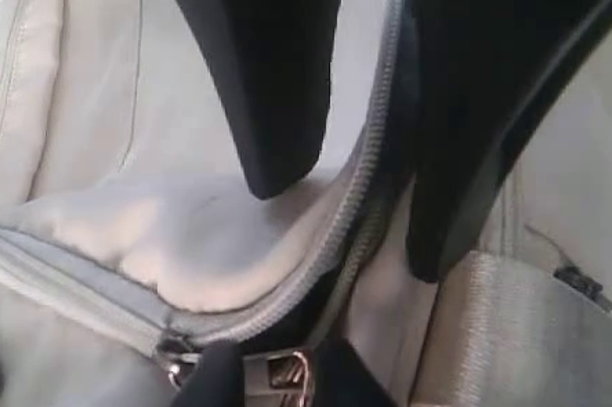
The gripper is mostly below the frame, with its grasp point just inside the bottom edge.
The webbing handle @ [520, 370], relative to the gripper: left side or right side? right
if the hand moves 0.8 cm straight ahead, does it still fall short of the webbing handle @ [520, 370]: yes
